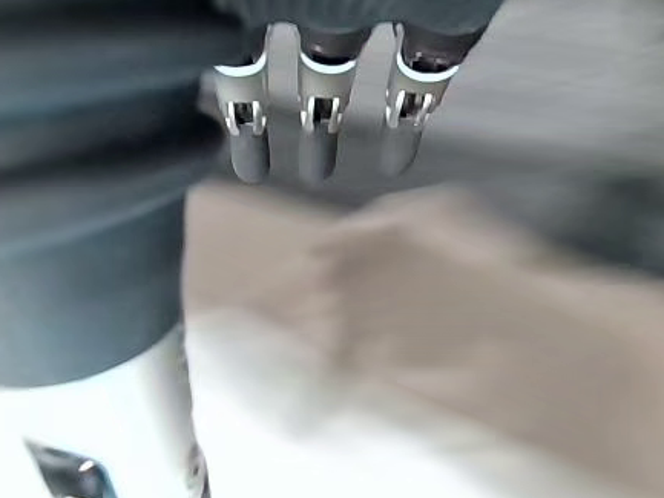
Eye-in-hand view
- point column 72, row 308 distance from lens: 7 cm
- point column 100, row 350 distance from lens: 7 cm
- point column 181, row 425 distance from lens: 10 cm
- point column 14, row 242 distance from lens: 6 cm
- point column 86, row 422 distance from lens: 8 cm
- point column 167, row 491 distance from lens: 10 cm
